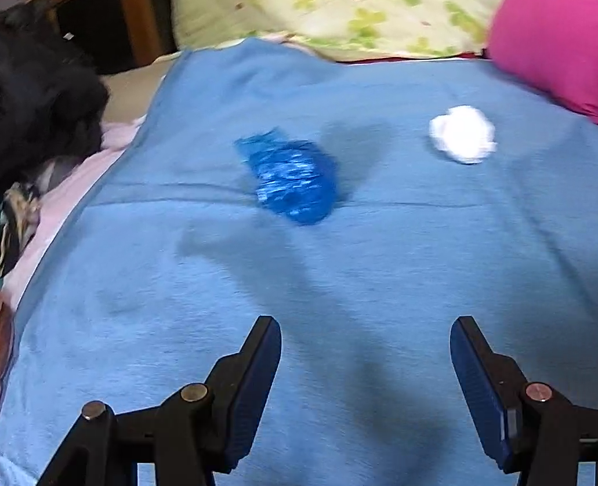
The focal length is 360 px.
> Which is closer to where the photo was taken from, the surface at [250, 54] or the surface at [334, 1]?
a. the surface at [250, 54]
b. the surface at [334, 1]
a
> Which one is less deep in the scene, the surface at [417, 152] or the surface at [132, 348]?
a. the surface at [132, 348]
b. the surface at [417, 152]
a
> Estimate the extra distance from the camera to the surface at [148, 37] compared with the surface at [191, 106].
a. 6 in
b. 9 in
b
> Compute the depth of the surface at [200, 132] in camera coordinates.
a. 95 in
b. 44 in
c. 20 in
c
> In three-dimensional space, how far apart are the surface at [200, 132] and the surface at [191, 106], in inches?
4 in.
